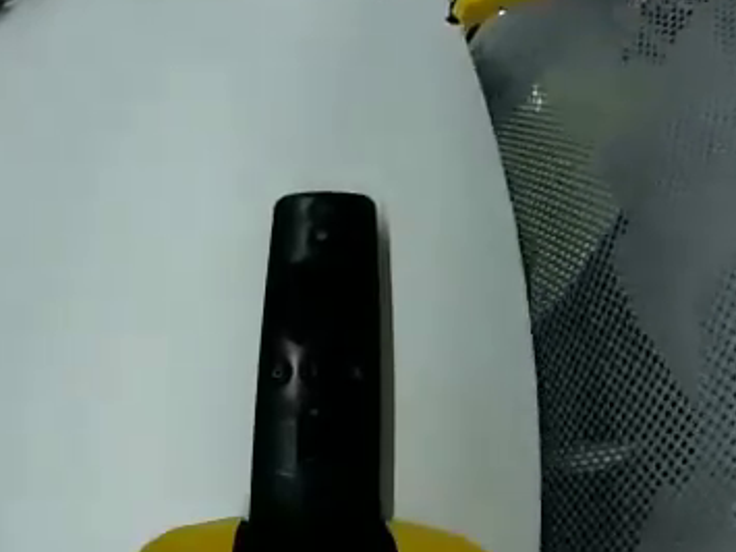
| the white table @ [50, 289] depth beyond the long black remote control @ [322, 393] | 2.7 centimetres |
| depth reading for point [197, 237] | 16.7 centimetres |
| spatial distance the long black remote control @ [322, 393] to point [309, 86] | 16.1 centimetres |
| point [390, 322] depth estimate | 15.6 centimetres |
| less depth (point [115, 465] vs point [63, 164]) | point [115, 465] |
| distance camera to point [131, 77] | 21.5 centimetres |
